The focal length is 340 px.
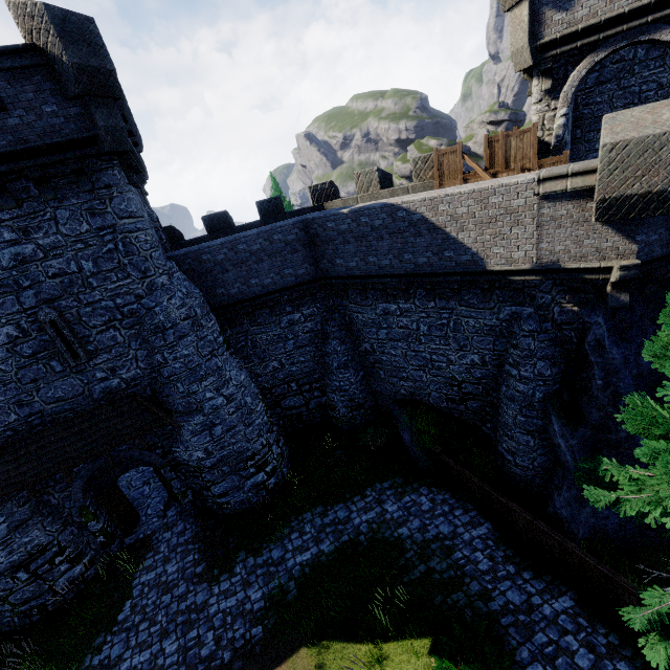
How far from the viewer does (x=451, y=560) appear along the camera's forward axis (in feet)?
34.4

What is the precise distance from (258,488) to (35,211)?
12647 mm

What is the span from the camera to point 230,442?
13.7m

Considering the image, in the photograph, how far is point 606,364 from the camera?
9.94 m

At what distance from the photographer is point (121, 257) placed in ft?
36.3

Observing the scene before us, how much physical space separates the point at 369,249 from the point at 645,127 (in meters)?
7.90

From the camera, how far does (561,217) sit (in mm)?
9070

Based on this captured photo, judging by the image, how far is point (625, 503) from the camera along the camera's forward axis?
653cm

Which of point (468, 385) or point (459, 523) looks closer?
point (459, 523)

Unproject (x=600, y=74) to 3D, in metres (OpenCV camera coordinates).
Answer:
(10.48, -10.27, 13.23)

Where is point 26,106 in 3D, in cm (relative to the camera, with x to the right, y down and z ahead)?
(-808, -600, 878)

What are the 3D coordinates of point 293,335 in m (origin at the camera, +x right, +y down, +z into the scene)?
(-2.02, 0.03, 16.34)

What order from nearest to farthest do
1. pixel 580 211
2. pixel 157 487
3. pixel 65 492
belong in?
pixel 580 211 < pixel 65 492 < pixel 157 487

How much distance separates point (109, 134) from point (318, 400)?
13780 millimetres

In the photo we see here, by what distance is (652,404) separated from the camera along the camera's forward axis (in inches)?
262

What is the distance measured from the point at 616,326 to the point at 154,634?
17.3 m

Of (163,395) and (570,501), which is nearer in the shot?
(570,501)

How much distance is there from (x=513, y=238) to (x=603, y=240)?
213 centimetres

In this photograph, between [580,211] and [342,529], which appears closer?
[580,211]

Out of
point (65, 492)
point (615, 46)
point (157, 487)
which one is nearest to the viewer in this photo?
point (615, 46)

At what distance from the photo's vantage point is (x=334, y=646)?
9.55 m

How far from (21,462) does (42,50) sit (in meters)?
12.2

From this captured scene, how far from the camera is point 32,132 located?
8.98 m
